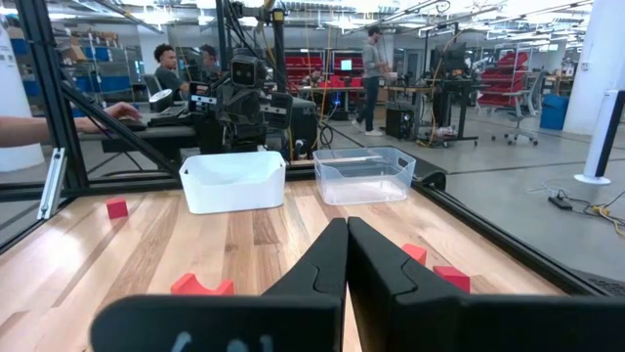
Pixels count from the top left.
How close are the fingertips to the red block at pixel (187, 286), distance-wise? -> Roughly 29.8 cm.
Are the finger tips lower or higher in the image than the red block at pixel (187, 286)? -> Higher.
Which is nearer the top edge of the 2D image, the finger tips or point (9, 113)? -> Point (9, 113).
